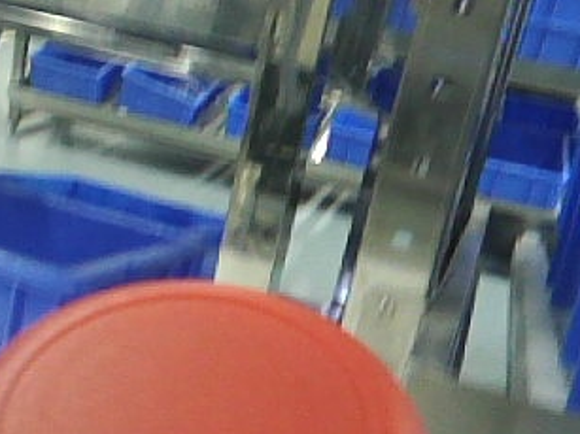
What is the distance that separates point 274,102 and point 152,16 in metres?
0.095

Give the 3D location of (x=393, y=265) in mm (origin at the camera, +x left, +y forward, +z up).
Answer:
(-66, 608, -32)

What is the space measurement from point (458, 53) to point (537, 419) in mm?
220

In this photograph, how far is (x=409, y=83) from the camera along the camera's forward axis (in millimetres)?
578

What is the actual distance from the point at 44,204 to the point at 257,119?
493mm

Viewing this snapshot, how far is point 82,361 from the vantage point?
0.084 meters

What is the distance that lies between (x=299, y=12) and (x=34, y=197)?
537 mm

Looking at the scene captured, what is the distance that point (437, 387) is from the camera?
0.480 metres

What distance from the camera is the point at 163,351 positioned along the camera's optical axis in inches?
3.39

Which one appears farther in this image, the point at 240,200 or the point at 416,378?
the point at 240,200

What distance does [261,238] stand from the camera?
1.936ft

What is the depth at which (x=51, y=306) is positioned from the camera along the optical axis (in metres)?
0.637

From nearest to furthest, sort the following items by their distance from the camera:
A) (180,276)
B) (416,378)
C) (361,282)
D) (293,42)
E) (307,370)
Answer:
(307,370) < (416,378) < (293,42) < (361,282) < (180,276)

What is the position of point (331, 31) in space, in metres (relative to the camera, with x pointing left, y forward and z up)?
(-0.023, 0.557, 0.108)

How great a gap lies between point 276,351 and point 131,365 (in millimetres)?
14

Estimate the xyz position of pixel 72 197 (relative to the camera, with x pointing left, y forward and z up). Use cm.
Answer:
(33.4, 140.8, 3.1)

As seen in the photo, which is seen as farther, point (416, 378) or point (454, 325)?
point (454, 325)

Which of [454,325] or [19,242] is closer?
[454,325]

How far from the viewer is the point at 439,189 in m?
0.590

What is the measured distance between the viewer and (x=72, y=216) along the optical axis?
99.0 centimetres

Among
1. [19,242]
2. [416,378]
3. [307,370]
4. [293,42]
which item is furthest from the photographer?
[19,242]

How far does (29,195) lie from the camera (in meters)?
0.996
